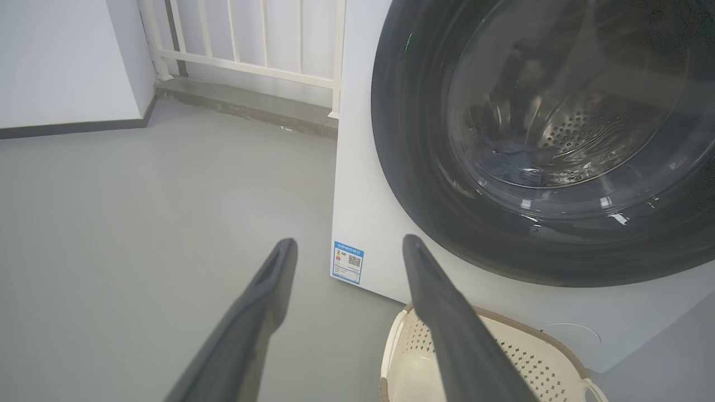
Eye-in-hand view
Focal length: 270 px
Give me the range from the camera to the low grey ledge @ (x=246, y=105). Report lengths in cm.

The camera sees the low grey ledge @ (x=246, y=105) at a depth of 132.2 centimetres.

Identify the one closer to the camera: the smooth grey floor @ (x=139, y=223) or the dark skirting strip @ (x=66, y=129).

For the smooth grey floor @ (x=139, y=223) versus the dark skirting strip @ (x=66, y=129), closer to the camera is the smooth grey floor.

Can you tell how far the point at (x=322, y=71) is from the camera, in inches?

From the lens, the point at (x=322, y=71) is about 47.6 inches away.

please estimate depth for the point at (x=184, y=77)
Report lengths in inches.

The z-distance from the camera to the point at (x=184, y=77) is 60.1 inches.

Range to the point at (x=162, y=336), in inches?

From where the picture was taken, the point at (x=162, y=336) is about 19.9 inches away.

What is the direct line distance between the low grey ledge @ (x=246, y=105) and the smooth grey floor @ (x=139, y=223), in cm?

The low grey ledge @ (x=246, y=105) and the smooth grey floor @ (x=139, y=223) are 80.5 centimetres apart.

